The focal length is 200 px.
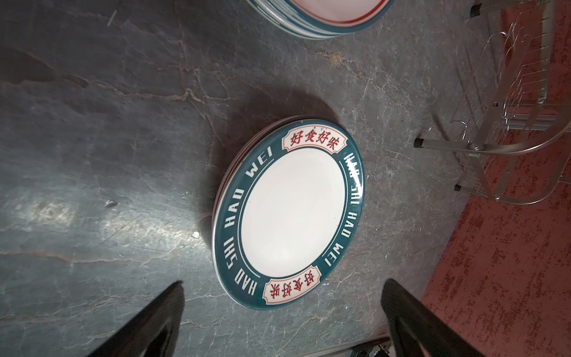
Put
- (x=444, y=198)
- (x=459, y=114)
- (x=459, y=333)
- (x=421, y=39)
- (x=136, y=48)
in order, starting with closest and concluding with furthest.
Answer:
(x=136, y=48) < (x=421, y=39) < (x=459, y=114) < (x=444, y=198) < (x=459, y=333)

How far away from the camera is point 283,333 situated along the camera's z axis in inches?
11.38

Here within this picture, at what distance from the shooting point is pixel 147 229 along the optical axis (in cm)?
15.6

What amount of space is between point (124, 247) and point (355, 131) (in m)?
0.262

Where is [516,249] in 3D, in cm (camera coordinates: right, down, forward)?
(68.9, 20.1, 59.2)

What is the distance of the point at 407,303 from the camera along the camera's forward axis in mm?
78

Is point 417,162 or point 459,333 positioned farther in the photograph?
point 459,333

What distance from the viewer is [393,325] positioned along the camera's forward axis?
0.087 metres

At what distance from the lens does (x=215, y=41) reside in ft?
0.485

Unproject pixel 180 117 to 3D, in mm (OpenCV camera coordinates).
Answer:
(-76, -41, 148)

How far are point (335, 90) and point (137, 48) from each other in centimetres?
18.0

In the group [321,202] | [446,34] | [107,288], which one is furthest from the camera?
[446,34]

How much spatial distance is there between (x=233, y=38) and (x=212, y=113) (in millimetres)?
55

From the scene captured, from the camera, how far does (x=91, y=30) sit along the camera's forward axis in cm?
11.3

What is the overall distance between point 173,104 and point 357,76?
200 mm

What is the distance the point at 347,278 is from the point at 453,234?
1.989 feet

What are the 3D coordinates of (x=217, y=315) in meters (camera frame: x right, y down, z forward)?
(-0.071, 0.140, 0.216)

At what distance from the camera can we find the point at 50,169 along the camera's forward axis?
0.389ft

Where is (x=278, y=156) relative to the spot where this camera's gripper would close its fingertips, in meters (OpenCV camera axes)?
(-0.004, -0.067, 0.080)

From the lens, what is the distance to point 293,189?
0.214 meters

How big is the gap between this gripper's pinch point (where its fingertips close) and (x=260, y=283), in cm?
11.6

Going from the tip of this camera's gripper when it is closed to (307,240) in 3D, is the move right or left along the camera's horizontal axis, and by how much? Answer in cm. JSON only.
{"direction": "right", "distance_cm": 2.9}

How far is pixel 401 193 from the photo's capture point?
0.379 m

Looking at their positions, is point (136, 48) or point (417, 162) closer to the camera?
point (136, 48)

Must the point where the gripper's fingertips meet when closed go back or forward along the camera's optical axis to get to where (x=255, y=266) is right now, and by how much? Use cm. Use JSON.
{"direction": "forward", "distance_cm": 10.1}

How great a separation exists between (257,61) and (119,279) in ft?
0.639
